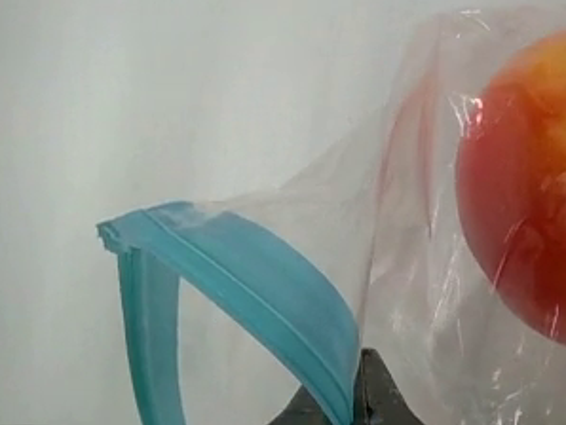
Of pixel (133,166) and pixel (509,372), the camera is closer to pixel (509,372).
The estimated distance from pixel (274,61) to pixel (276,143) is 33 mm.
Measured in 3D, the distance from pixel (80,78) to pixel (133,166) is 64 mm.
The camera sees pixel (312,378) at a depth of 107 mm.
